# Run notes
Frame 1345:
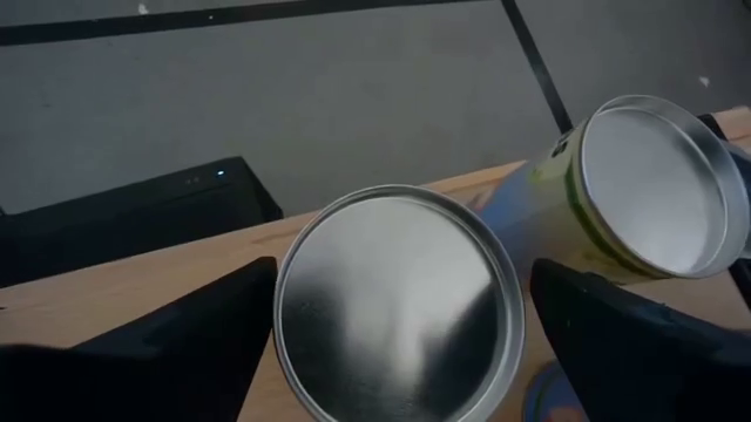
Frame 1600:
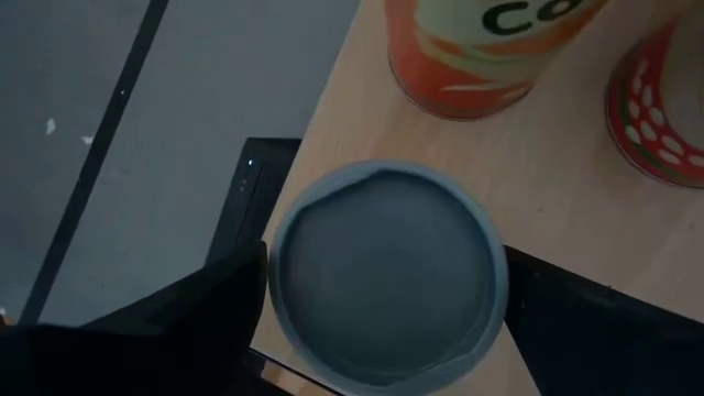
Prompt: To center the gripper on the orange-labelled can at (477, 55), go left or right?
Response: right

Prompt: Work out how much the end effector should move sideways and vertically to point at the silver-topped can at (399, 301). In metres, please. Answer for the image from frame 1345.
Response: 0.004 meters left; 0.006 meters down

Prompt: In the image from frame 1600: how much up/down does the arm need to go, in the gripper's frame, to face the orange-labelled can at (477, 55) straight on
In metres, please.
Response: 0.060 meters up

